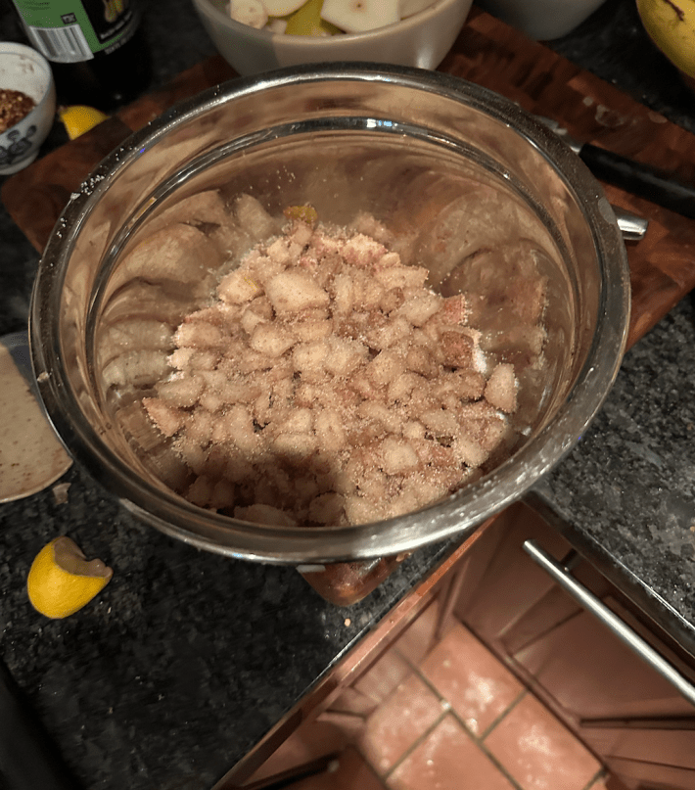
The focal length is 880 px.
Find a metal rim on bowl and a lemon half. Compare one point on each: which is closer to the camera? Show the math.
Metal rim on bowl: at (368, 534), depth ≈ 42.4 cm
Lemon half: at (65, 579), depth ≈ 52.6 cm
Compare the depths: 42.4 < 52.6
Closer to the camera: metal rim on bowl
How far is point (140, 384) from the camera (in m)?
0.567
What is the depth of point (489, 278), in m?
0.584
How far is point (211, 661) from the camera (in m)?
0.531
